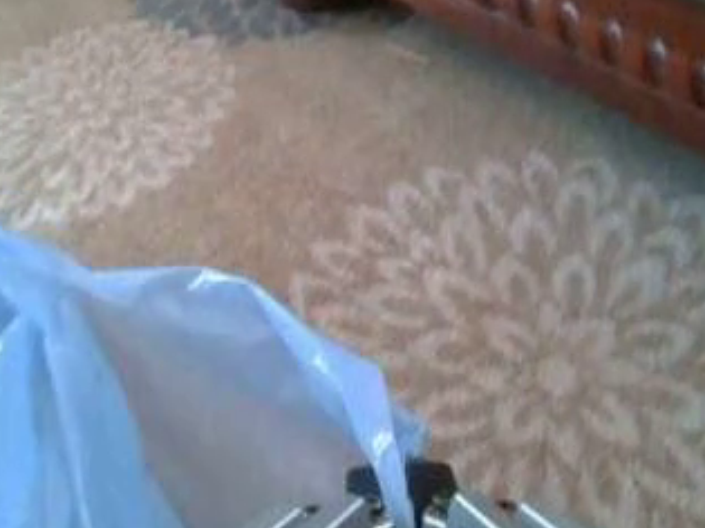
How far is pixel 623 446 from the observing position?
0.501 metres

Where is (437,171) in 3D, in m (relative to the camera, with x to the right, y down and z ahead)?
(0.082, -0.068, 0.701)

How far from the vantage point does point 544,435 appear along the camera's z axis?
1.679 ft

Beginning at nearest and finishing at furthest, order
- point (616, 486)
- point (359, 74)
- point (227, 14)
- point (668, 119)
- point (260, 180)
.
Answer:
point (616, 486) → point (668, 119) → point (260, 180) → point (359, 74) → point (227, 14)

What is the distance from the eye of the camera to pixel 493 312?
58.4 centimetres

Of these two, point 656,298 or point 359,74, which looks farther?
point 359,74

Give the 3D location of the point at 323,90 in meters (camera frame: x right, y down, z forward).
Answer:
(-0.032, -0.144, 0.803)

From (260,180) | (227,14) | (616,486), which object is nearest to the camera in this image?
(616,486)

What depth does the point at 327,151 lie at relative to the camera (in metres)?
0.734

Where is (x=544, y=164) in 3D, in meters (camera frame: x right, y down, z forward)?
(0.184, -0.072, 0.695)

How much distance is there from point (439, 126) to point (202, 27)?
0.347 meters

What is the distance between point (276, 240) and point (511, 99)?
0.934 ft

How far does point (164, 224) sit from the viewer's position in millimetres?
682

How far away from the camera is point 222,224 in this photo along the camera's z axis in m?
0.676

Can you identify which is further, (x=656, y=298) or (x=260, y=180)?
(x=260, y=180)

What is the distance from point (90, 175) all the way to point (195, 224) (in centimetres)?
13.7

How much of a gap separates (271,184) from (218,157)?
2.81 inches

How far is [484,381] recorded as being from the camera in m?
0.543

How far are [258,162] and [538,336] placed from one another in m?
0.314

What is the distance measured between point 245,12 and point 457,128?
13.43 inches

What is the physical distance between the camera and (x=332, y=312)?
23.55 inches

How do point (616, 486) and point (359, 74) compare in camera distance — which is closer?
point (616, 486)

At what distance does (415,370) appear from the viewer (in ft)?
1.819
